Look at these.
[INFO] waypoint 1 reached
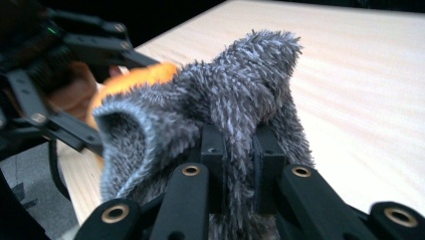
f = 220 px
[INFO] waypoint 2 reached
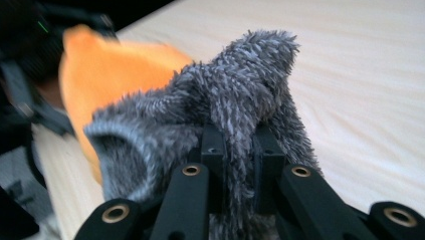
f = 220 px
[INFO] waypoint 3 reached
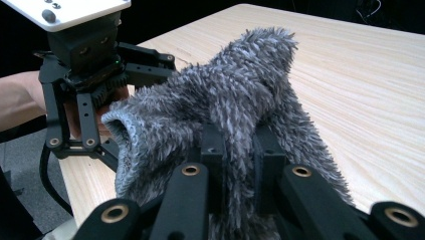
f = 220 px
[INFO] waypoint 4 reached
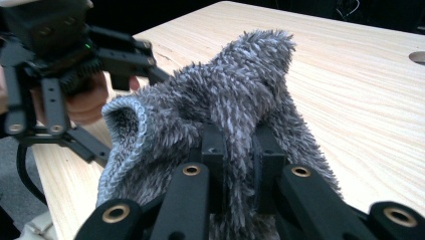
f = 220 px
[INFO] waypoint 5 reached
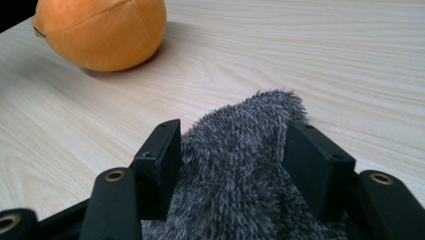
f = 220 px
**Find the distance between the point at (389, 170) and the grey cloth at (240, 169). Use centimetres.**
approx. 9.6 centimetres

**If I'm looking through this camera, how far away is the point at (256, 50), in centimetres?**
approx. 22.8 centimetres

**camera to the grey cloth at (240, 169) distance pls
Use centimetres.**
approx. 9.9 centimetres

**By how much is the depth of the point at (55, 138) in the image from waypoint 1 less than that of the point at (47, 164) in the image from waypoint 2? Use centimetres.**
13.3 centimetres

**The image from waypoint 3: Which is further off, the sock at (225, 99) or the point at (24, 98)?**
the point at (24, 98)

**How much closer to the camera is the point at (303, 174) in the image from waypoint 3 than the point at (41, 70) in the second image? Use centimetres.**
11.1 centimetres

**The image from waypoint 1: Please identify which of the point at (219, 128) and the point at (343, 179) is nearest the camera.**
the point at (219, 128)

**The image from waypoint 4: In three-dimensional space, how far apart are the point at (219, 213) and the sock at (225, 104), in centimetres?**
approx. 4.0 centimetres

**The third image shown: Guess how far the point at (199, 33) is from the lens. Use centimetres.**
approx. 54.7 centimetres

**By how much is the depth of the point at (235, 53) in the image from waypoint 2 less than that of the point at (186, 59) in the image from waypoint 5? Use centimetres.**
15.0 centimetres

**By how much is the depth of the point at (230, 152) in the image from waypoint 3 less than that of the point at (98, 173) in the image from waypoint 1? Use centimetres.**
19.7 centimetres

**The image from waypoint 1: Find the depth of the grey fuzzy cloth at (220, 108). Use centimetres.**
approx. 8.3 centimetres

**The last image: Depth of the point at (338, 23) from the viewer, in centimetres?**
approx. 22.9 centimetres

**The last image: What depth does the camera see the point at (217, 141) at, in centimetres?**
approx. 11.8 centimetres

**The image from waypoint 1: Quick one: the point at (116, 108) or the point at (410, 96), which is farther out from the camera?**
the point at (410, 96)

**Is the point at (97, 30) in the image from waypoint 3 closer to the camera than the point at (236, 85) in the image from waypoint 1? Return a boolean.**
false

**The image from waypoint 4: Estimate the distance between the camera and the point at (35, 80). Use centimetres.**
approx. 16.6 centimetres

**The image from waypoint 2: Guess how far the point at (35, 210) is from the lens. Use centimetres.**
approx. 112.7 centimetres

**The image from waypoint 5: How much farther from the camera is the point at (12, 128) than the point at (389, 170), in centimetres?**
approx. 10.6 centimetres

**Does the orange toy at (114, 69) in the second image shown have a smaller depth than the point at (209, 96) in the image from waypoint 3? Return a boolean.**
false

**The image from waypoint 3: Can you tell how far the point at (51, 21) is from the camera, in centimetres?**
approx. 13.9 centimetres

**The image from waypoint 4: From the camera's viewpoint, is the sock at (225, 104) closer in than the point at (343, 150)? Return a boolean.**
true

